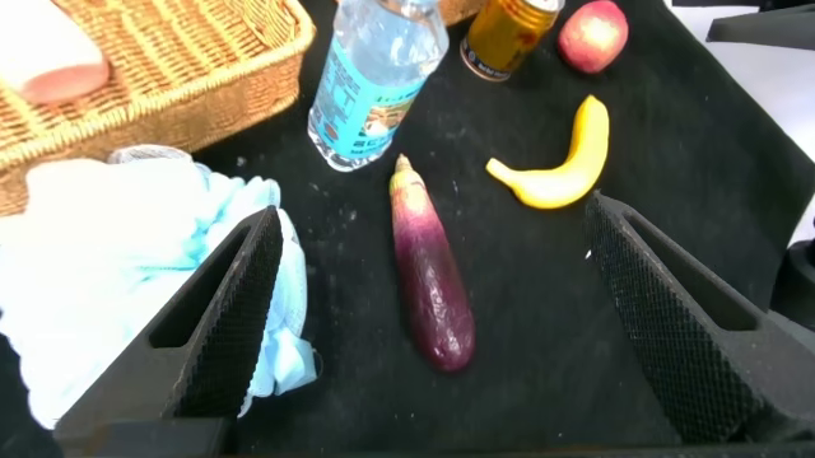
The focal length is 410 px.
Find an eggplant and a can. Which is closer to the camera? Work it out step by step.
Eggplant: pixel (439, 316), depth ≈ 27.2 cm
Can: pixel (511, 26), depth ≈ 38.0 cm
Depths: 27.2 < 38.0
Closer to the camera: eggplant
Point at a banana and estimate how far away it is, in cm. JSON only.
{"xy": [544, 188], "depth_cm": 36.8}
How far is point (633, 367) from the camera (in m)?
0.351
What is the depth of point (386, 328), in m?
0.290
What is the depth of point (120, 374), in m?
0.069
